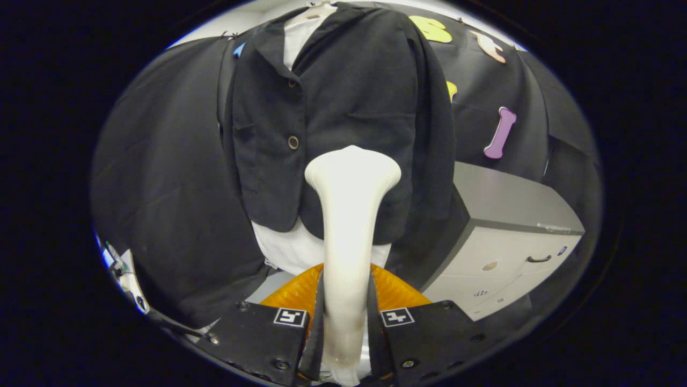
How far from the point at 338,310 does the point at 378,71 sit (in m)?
0.310

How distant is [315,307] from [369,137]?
22.7 centimetres

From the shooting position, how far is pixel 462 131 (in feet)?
1.729

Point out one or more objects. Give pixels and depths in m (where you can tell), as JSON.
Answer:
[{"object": "steamer", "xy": [349, 215], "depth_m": 0.128}, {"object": "grey cabinet", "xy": [515, 226]}, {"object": "dark jacket", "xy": [343, 118], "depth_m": 0.220}, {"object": "white shirt", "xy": [300, 250], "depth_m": 0.329}]

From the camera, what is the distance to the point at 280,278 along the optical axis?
3.723 feet

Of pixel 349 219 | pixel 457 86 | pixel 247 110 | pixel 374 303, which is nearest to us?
pixel 374 303

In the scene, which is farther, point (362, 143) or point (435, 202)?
point (435, 202)

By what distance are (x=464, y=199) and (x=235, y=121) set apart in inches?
17.90

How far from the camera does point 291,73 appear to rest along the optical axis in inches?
7.76

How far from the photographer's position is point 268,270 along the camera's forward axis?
119.6 centimetres

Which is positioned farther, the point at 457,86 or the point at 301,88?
the point at 457,86

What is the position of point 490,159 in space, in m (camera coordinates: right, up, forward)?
(0.633, 0.184, 0.556)

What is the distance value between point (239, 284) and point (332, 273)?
1413 mm

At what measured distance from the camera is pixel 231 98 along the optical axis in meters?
0.264

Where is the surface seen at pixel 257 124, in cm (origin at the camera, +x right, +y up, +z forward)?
(-15.9, 14.4, 24.9)

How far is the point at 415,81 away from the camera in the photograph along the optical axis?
189 mm

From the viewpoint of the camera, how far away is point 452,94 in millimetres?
449

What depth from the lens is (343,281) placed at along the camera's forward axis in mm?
104
